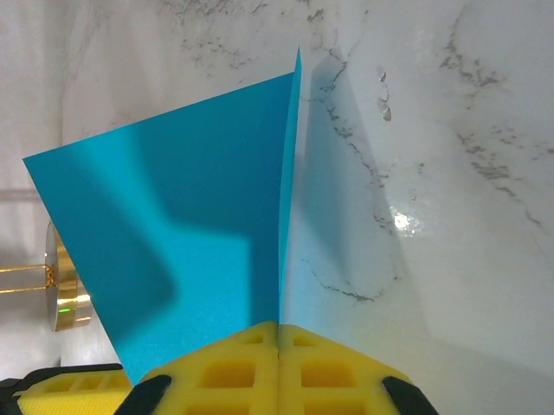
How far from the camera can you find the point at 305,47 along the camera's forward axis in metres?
0.110

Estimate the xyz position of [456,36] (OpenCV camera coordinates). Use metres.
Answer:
(0.039, -0.038, 0.074)

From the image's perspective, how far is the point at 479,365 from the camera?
0.071 m

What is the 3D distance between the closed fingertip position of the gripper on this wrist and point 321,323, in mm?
18

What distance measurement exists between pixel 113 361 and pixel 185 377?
0.286 meters

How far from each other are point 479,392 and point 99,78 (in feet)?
1.236

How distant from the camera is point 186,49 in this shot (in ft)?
0.587

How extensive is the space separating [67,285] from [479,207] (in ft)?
1.553

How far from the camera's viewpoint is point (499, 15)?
0.068 meters

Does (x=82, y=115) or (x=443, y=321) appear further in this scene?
(x=82, y=115)

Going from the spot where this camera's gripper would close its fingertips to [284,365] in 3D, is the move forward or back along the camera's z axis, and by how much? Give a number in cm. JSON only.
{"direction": "back", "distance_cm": 2.5}

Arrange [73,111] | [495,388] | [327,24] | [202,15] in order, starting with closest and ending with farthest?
[495,388], [327,24], [202,15], [73,111]

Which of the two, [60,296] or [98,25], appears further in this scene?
[60,296]

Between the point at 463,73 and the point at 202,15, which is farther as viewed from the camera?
the point at 202,15

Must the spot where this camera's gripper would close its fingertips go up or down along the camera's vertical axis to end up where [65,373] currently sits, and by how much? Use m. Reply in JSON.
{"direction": "down", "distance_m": 0.037}

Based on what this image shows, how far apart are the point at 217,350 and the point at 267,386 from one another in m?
0.017

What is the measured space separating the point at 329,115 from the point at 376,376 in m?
0.072

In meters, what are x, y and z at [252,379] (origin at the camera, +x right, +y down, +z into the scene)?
(-0.005, 0.035, 0.069)

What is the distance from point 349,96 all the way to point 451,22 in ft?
0.098

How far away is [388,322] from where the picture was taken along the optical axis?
0.287ft

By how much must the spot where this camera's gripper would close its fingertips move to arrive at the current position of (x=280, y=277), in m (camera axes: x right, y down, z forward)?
(0.000, -0.015, 0.014)

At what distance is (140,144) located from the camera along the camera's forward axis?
4.02 inches

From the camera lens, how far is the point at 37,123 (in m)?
0.569

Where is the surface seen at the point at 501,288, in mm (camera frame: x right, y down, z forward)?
(45, 16, 68)

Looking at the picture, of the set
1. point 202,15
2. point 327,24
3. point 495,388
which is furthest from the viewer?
point 202,15

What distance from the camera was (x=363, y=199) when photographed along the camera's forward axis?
0.306ft

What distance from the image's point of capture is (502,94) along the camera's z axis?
0.220 ft
